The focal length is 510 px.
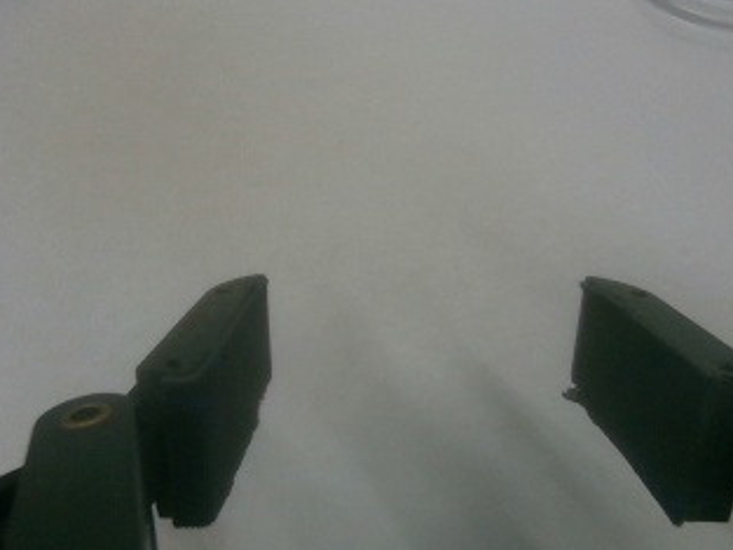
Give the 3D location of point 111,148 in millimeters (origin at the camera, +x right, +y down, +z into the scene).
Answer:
(-96, -48, 194)

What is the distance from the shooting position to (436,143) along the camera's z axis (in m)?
0.185

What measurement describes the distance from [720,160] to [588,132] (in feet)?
0.147

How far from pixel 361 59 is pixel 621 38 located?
11.1 centimetres

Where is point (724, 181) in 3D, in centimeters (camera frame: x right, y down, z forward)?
(12.2, -3.2, 17.0)

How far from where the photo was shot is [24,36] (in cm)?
23.7

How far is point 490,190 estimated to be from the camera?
0.173 m

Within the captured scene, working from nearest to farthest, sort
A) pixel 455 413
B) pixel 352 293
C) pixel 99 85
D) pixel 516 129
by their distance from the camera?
pixel 455 413 → pixel 352 293 → pixel 516 129 → pixel 99 85

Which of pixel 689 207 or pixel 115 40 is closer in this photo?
pixel 689 207

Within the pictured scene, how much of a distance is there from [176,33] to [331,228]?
13.4cm

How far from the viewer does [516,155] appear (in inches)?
7.11

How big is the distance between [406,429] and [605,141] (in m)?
0.127

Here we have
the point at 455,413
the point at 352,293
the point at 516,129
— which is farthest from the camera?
the point at 516,129

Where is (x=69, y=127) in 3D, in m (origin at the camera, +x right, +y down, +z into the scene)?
(-0.117, -0.058, 0.201)

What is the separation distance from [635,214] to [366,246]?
0.291 feet

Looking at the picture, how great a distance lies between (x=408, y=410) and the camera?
0.441 ft

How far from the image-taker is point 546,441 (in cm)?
12.8

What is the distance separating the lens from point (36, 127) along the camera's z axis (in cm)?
20.3

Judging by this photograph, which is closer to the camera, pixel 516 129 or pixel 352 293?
pixel 352 293

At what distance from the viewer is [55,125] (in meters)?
0.202

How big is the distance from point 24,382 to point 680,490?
160mm

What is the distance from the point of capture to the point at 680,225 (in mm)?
161

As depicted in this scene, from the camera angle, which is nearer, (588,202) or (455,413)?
(455,413)
